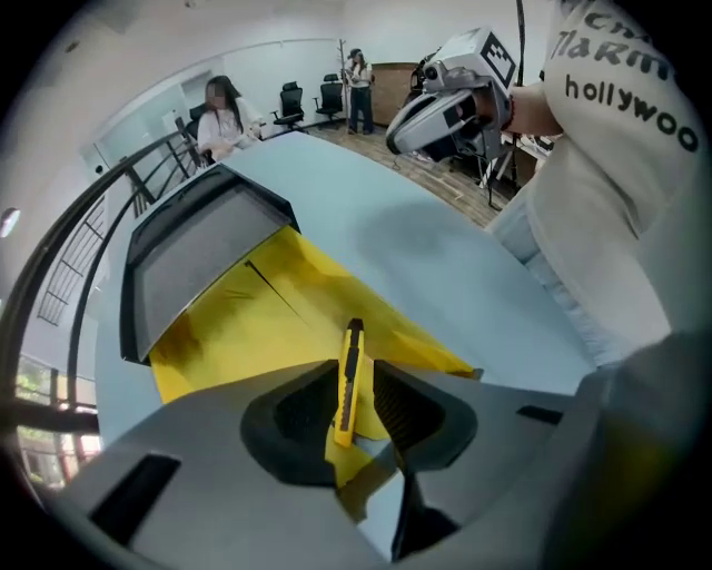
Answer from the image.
Operator: How far does the utility knife seen at (x=347, y=384) lie from the point of view of this shot? (Unit: cm) Leave out the unit.
Robot: 11.2
Operator: Estimate how far from the lens the point at (x=470, y=174) is. (Unit: cm) Leave out the unit.
Robot: 169.6
Operator: distance the point at (x=407, y=355) and the utility knife seen at (x=347, y=384)
(Unit: cm) Leave out the unit.
Robot: 5.5
Operator: Is the point at (x=432, y=184) located more distant from the camera compared to the point at (x=408, y=134)?
Robot: Yes
Operator: For this photo, is the point at (x=407, y=355) or the point at (x=264, y=173) closer to the camera?
Robot: point at (x=407, y=355)
Operator: What depth does the camera see the point at (x=352, y=320) at? (Unit: cm) Leave out the unit.
Robot: 14.3
Operator: From where this photo was taken, how far away is the point at (x=424, y=182)? (Unit: cm) Leave out the unit.
Robot: 153.6
Operator: How far do you reckon the point at (x=408, y=134) is from the point at (x=264, y=173)? (Unit: cm) Leave out the unit.
Robot: 34.7
